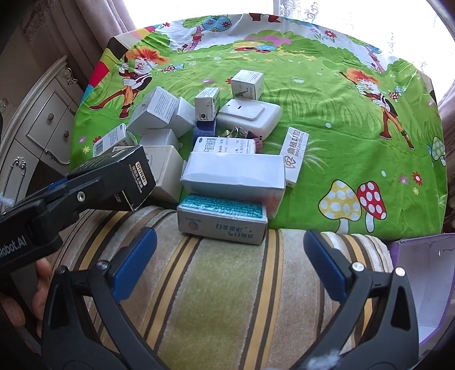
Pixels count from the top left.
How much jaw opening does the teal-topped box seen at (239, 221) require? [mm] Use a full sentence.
The teal-topped box seen at (239, 221) is approximately 33 mm in width.
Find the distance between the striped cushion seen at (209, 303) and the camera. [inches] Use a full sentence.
The striped cushion seen at (209, 303) has a depth from the camera of 3.6 in.
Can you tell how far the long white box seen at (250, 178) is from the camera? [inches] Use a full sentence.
From the viewpoint of this photo, the long white box seen at (250, 178) is 5.6 in away.
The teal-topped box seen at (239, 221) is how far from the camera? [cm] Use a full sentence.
The camera sees the teal-topped box seen at (239, 221) at a depth of 12.6 cm.
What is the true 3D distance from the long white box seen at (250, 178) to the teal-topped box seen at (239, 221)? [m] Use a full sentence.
The teal-topped box seen at (239, 221) lies at a distance from the long white box seen at (250, 178) of about 0.037 m.
